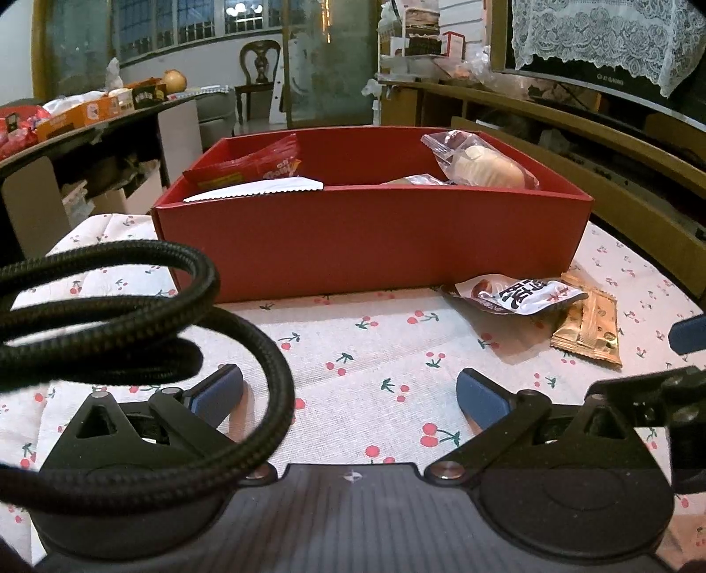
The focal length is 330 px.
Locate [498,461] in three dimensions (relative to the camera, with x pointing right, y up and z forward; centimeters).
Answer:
(3.1, -3.5, 5.9)

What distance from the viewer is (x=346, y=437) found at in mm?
129

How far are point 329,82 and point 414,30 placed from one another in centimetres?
121.5

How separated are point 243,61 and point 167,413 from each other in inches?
151.12

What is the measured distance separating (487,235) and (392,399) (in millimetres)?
112

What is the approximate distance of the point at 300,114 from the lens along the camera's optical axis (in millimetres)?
2372

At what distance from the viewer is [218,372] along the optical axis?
128 mm

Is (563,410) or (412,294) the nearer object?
(563,410)

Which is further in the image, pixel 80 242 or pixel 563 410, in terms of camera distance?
pixel 80 242

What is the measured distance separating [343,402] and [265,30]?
153.64 inches

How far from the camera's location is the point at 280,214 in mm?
162

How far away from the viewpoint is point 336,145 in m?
0.307

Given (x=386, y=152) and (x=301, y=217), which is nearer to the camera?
(x=301, y=217)

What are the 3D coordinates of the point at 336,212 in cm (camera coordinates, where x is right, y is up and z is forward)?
(-0.8, 4.3, 16.5)

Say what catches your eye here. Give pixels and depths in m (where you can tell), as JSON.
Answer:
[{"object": "braided black cable", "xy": [185, 308]}, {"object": "red box", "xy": [375, 247], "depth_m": 0.181}, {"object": "white snack packet", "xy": [516, 295], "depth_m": 0.181}, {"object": "gold snack packet", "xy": [591, 330], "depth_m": 0.163}, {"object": "wrapped bun", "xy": [485, 165], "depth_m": 0.217}, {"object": "red snack bag", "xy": [251, 167], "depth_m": 0.195}]

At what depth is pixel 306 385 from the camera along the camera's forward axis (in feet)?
0.488

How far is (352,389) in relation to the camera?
148mm

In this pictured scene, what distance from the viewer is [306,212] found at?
0.534 feet
